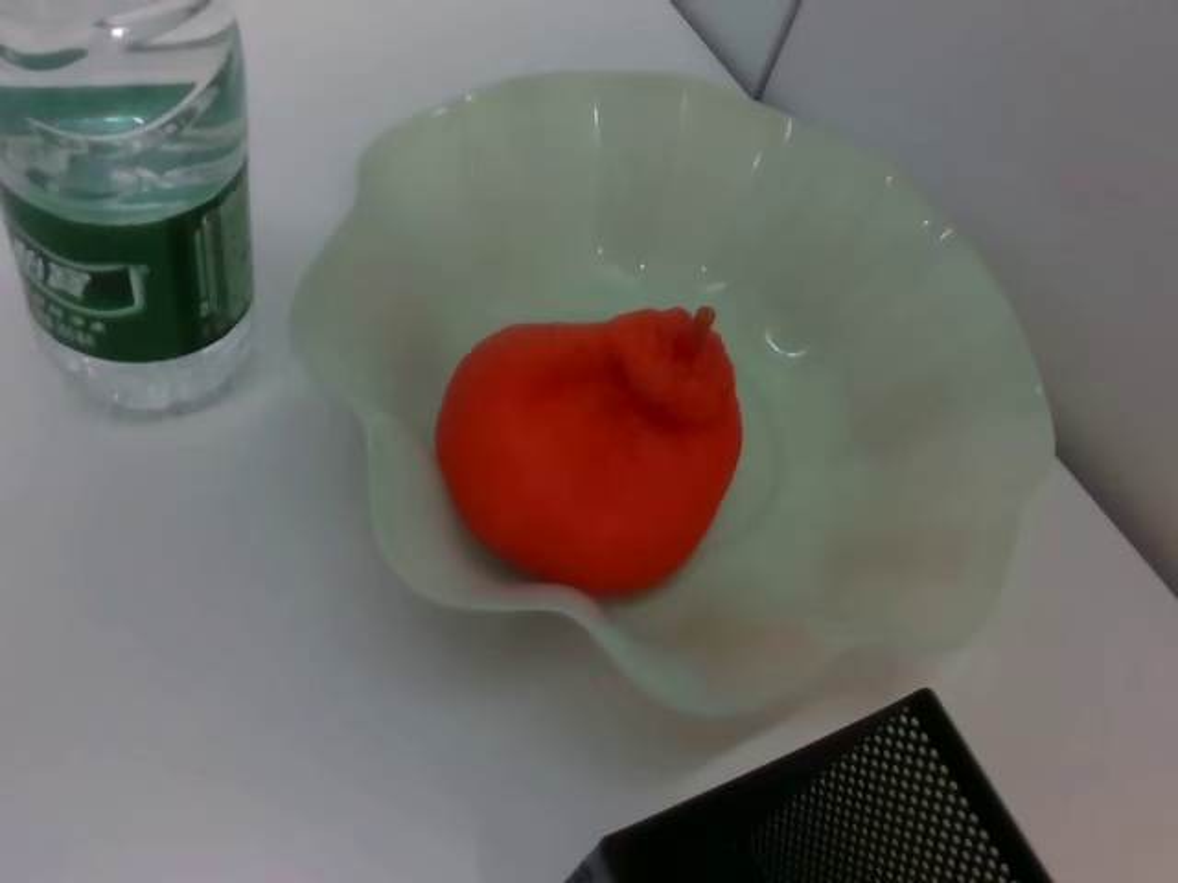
A hand reaching in from which edge of the photo is more likely to knock the bottle located at (124, 188), right or left?
Answer: Left
For someone being photographed and looking back at this camera, is the bottle located at (124, 188) on their left or right?
Answer: Right
